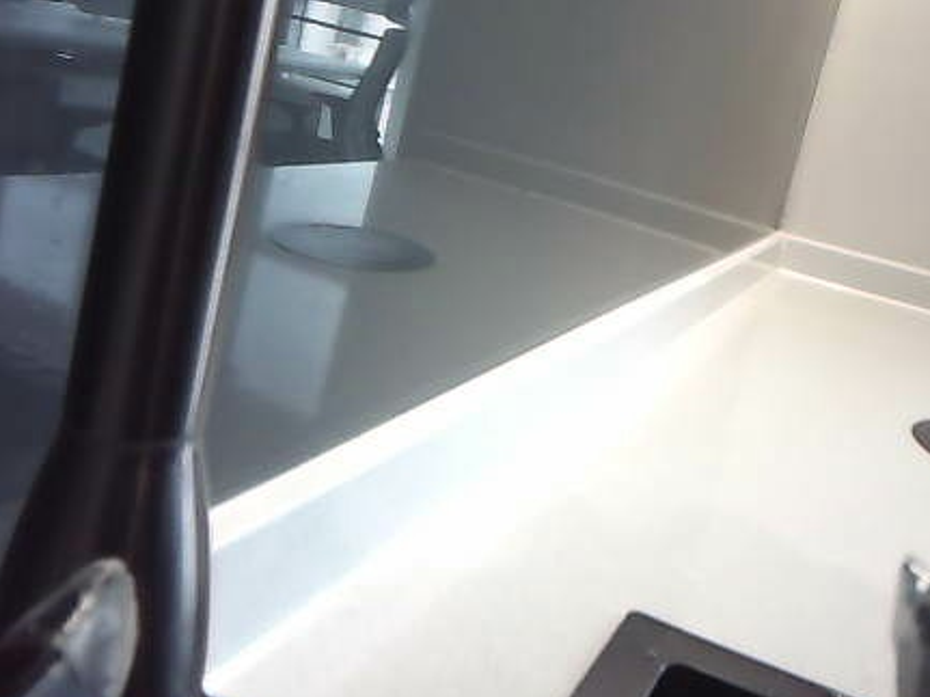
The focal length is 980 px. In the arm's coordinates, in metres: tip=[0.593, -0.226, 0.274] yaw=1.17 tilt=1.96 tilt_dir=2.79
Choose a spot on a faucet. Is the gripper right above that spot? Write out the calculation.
Faucet: pixel (199, 119)
Spot straight below the gripper: below the picture
Offset right in the picture ≈ -0.067 m
Offset up in the picture ≈ 0.080 m
Picture right, in the arm's axes = (cos(yaw), sin(yaw)) = (cos(1.17), sin(1.17)) = (0.390, 0.921)
Picture up, in the arm's axes = (-sin(yaw), cos(yaw)) = (-0.921, 0.390)
Move = offset right × picture right + offset up × picture up = -0.067 × (0.390, 0.921) + 0.080 × (-0.921, 0.390) = (-0.100, -0.031) m
Target = tip + move = (0.593, -0.226) + (-0.100, -0.031) = (0.493, -0.257) m
Distance to move = √((-0.100)² + (-0.031)²) = 0.105 m
Lined up (within 0.02 m)? 0.105 ≥ 0.02, so no
